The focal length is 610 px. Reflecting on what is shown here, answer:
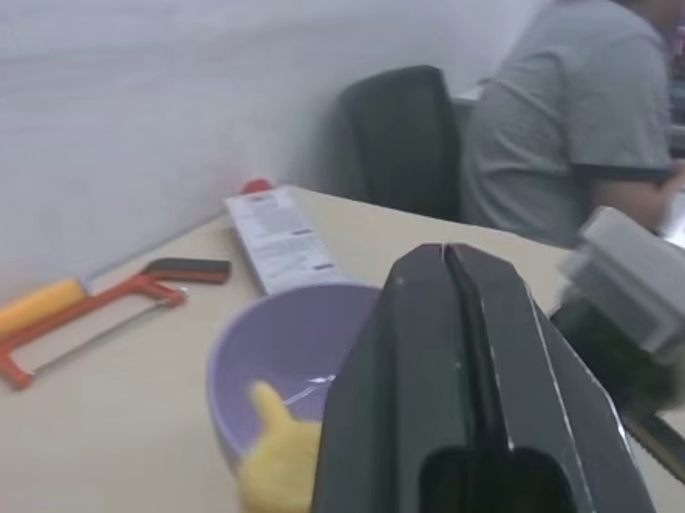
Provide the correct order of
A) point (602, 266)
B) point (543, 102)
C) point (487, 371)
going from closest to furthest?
1. point (487, 371)
2. point (602, 266)
3. point (543, 102)

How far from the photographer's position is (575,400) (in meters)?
0.063

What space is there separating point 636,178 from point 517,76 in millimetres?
260

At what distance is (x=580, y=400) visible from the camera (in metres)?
0.064

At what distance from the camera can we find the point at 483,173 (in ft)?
3.649

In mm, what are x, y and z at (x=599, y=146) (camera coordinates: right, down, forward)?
(379, -164, 870)

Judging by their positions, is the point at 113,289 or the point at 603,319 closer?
the point at 603,319

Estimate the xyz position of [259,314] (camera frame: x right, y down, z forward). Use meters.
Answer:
(-0.041, 0.028, 0.303)

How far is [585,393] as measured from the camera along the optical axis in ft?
0.213

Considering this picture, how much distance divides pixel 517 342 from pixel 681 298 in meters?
0.136

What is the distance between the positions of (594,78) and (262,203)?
51.9 cm

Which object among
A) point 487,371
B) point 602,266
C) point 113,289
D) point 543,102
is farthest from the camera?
point 543,102

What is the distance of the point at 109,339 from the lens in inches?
24.37

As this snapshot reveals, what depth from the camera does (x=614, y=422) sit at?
0.063 m

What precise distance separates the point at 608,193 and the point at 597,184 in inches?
0.86

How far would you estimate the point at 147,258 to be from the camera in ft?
2.575

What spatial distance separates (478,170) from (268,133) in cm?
39.3

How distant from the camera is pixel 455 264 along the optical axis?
0.081 metres

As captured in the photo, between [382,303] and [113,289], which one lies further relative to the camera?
[113,289]

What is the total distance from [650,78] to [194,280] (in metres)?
0.691

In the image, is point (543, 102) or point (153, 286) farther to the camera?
point (543, 102)

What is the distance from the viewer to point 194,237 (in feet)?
2.784

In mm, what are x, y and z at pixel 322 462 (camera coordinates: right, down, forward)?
(-2, 21, 63)
